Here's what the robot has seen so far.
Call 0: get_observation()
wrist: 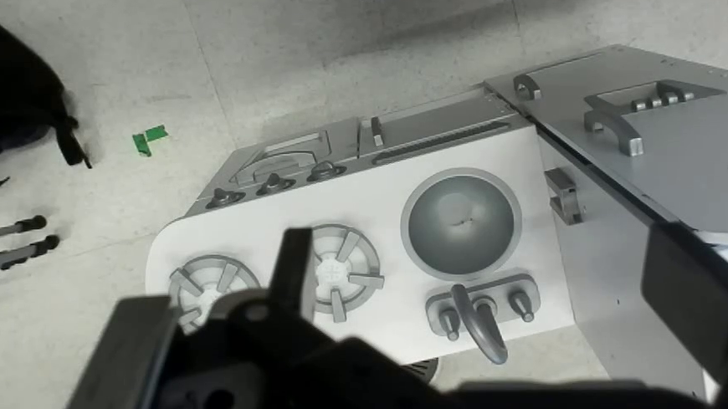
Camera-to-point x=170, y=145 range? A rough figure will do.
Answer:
129 centimetres.
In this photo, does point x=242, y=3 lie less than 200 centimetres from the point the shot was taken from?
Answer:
Yep.
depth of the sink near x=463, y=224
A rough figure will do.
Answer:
86 centimetres.
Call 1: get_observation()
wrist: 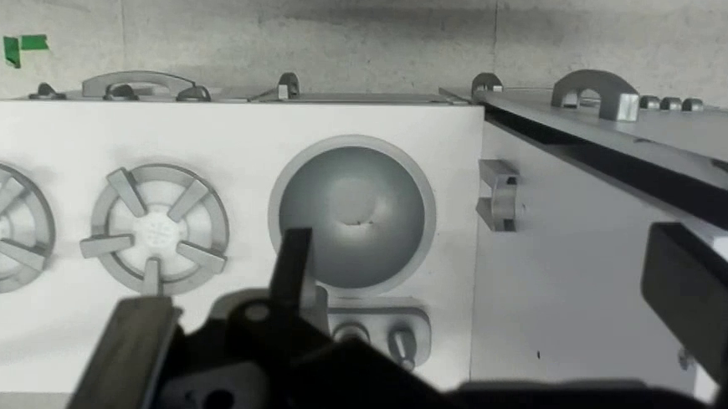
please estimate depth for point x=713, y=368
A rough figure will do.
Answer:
13 centimetres.
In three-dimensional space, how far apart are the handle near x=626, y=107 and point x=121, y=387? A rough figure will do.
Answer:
35 centimetres.
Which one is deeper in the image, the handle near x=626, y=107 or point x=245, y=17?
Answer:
Point x=245, y=17.
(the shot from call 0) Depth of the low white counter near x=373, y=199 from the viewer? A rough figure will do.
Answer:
84 centimetres.
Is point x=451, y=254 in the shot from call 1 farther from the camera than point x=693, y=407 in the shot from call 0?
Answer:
Yep.
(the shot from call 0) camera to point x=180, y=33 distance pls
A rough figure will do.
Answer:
121 centimetres.
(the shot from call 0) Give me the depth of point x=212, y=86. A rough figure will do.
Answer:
124 centimetres.
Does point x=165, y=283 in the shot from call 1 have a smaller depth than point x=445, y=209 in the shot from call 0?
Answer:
Yep.
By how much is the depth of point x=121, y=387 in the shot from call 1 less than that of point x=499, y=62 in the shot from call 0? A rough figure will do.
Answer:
114 centimetres.
